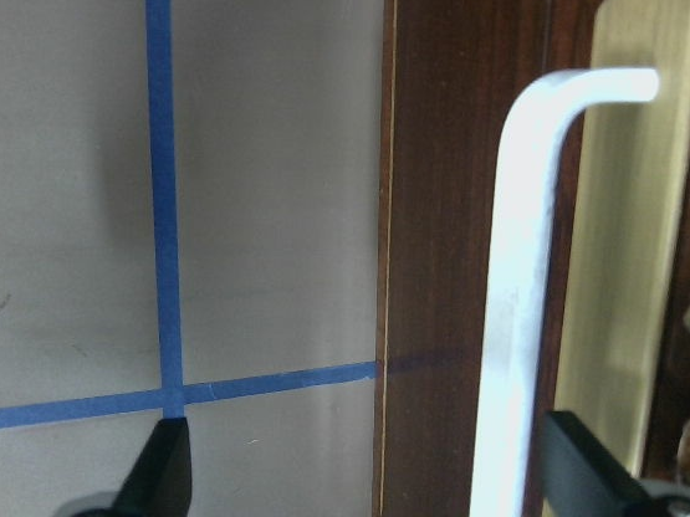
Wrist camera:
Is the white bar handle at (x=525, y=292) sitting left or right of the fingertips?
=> right
